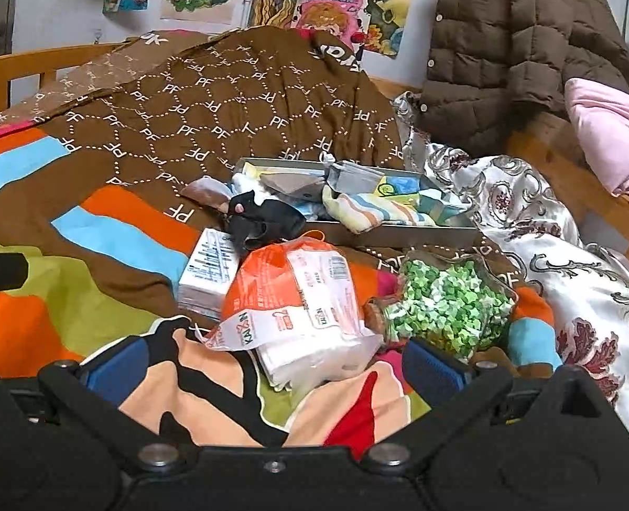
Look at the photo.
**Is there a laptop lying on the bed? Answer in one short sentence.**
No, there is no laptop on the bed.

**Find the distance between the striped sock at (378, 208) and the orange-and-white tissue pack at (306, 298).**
About 21.6 cm

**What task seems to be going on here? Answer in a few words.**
Tidying items on a bed

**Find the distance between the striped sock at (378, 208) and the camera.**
About 51.1 cm

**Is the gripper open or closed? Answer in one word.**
Open

